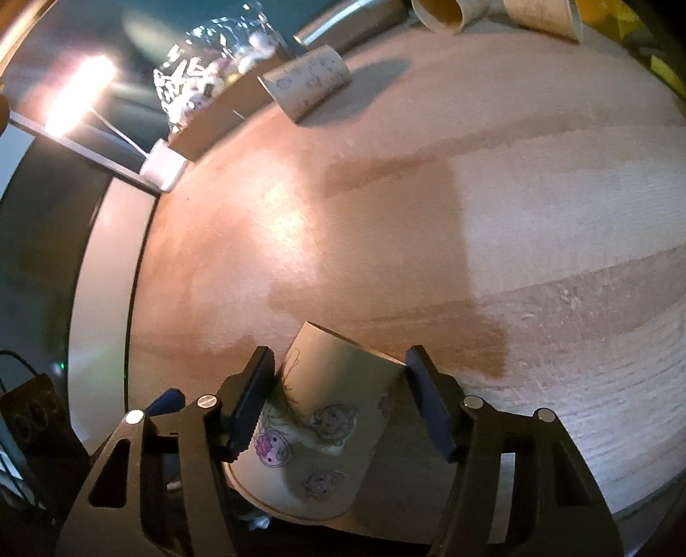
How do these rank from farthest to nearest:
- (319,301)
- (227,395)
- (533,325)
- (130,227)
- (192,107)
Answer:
(130,227) → (192,107) → (319,301) → (533,325) → (227,395)

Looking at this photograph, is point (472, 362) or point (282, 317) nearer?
point (472, 362)

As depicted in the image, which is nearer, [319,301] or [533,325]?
[533,325]

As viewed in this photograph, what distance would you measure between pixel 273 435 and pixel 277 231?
16.8 cm

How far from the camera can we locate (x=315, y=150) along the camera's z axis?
0.230 m

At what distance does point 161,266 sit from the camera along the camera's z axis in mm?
348

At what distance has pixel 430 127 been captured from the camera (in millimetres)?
173

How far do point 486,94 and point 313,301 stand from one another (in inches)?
8.51

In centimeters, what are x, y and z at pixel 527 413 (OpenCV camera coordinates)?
(9.3, 6.8, 9.7)

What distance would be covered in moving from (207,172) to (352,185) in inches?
11.34

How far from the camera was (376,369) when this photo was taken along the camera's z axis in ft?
0.341

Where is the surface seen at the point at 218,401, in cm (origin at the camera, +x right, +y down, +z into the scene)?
(-4.1, 4.0, 7.4)

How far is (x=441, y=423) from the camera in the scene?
0.072 m

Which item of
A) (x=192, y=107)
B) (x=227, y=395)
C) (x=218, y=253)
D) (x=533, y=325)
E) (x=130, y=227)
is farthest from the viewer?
(x=130, y=227)

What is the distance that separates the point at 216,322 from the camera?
23.4cm

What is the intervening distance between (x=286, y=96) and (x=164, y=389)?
0.371m

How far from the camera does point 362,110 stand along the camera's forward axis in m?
0.216

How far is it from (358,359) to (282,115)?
0.315 m

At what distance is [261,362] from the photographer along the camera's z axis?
10.3 cm

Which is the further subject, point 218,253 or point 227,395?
point 218,253

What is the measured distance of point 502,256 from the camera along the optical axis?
4.99 inches

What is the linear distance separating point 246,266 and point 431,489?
225 millimetres

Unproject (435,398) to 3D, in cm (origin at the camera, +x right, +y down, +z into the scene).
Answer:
(3.1, 4.0, 7.9)
